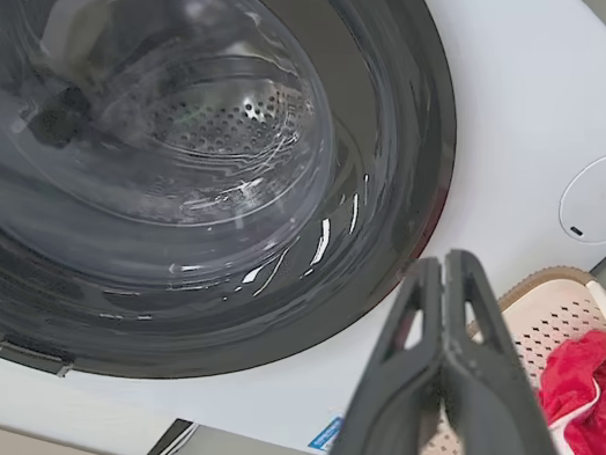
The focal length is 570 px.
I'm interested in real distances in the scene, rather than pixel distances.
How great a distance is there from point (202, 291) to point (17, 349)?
16.4 centimetres

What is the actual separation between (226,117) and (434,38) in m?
0.206

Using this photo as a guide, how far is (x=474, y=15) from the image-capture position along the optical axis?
449mm

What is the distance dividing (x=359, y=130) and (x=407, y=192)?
0.074 metres

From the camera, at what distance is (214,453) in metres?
1.359

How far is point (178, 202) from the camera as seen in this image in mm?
602

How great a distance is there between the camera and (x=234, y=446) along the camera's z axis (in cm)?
127.9

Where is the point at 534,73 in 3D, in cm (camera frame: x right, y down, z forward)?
(20.3, -13.7, 47.7)

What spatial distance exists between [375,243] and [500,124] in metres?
0.165

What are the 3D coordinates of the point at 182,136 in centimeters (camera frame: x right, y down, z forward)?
(-10.7, -8.4, 56.6)

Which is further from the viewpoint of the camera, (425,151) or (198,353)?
(198,353)

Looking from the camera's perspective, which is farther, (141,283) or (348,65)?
(141,283)

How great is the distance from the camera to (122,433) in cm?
165.0

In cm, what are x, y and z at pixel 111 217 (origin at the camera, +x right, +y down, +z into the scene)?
(-17.8, -1.0, 60.8)

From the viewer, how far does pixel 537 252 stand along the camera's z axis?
1.978ft

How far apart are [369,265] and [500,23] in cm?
25.8

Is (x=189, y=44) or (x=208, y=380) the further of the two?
(x=208, y=380)

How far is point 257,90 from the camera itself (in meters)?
0.529

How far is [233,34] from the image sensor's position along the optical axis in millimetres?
499

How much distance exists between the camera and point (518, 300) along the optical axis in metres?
0.531

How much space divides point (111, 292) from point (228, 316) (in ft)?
0.370
